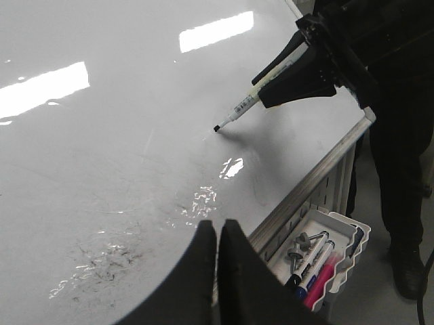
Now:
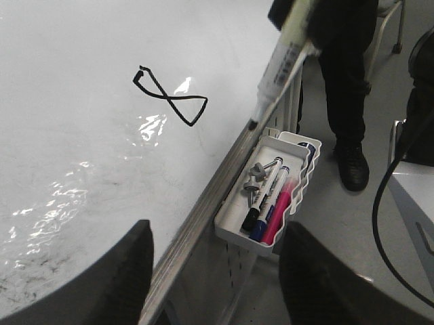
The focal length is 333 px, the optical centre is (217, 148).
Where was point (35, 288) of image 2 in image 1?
[114, 271]
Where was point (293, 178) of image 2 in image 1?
[338, 253]
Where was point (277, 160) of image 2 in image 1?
[323, 233]
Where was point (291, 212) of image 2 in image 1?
[333, 290]
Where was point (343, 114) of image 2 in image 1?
[399, 212]
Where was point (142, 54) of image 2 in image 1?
[217, 116]
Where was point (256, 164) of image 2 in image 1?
[302, 234]
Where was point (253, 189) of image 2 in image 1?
[296, 257]
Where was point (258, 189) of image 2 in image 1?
[302, 257]
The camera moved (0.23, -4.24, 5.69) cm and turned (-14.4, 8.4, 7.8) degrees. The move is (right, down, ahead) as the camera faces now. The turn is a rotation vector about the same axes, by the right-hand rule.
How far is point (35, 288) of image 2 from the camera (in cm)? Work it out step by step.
Same point in image 1: (114, 271)
Lens distortion: small
Without the rotation = (114, 271) rotated by (14.4, -8.4, -7.8) degrees = (79, 202)
Disparity in y = 202 − 288 = -86 px
Pixels from centre = 202 − 148 = 54 px
Depth = (focal length × move down − pixels from centre × move ahead) / disparity = (333 × (-4.24) − 54 × 5.69) / (-86) = (-1411.92 − 307.26) / (-86) = -1719.18 / (-86) = 20.0 cm
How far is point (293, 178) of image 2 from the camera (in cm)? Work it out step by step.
Same point in image 1: (338, 253)
Lens distortion: small
Without the rotation = (338, 253) rotated by (14.4, -8.4, -7.8) degrees = (288, 151)
Disparity in y = 151 − 178 = -27 px
Pixels from centre = 151 − 148 = 3 px
Depth = (focal length × move down − pixels from centre × move ahead) / disparity = (333 × (-4.24) − 3 × 5.69) / (-27) = (-1411.92 − 17.07) / (-27) = -1428.99 / (-27) = 52.9 cm
